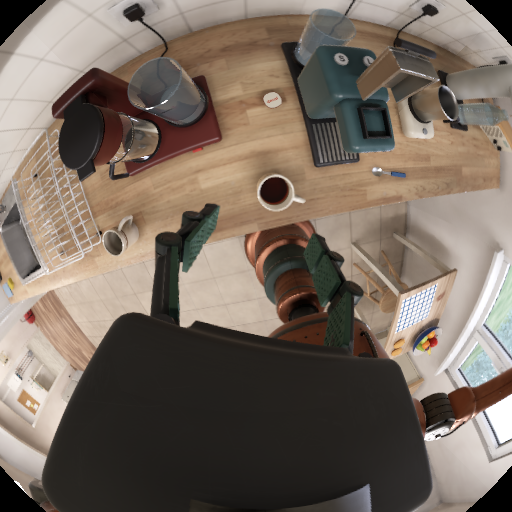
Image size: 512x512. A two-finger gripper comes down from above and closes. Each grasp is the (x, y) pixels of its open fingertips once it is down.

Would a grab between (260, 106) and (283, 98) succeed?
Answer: Yes

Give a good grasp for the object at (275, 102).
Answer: [[258, 98], [284, 106]]

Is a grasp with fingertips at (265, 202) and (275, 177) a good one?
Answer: No

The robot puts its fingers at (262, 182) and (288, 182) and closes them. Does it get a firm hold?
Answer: No

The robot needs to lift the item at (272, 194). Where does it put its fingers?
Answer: [[265, 208], [275, 170]]

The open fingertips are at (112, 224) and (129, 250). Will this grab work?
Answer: Yes

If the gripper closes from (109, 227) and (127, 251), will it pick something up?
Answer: Yes

